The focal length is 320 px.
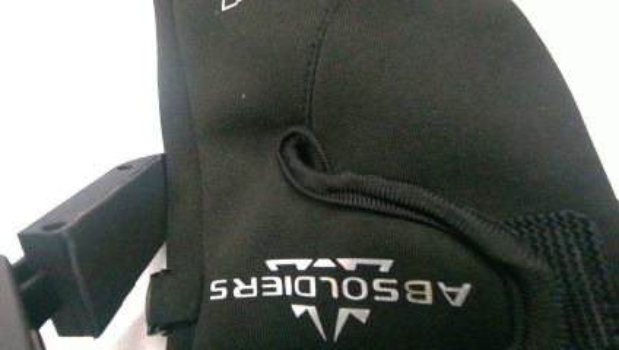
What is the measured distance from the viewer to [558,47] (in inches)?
4.69

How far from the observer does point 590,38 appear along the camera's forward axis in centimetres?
12.0

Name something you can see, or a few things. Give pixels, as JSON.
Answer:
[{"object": "glove", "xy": [409, 110]}]

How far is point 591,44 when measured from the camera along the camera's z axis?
0.392 feet

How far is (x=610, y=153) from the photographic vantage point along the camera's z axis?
4.21 inches

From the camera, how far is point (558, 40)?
0.392 feet

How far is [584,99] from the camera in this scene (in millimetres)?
113
